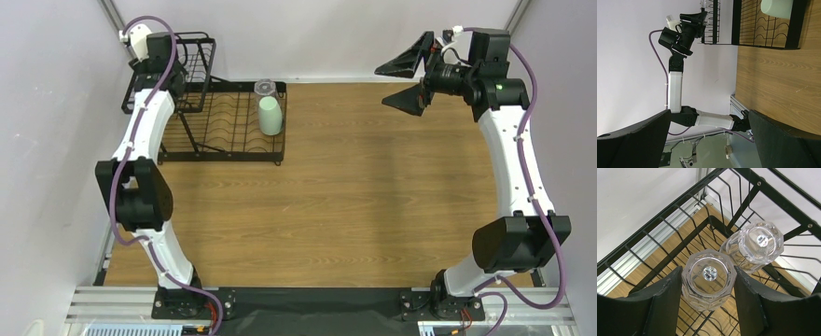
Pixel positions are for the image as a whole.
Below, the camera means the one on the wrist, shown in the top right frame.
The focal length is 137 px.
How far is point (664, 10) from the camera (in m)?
0.736
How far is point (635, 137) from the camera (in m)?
0.079
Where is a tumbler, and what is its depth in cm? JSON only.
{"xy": [777, 9], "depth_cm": 39.7}
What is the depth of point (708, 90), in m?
0.955
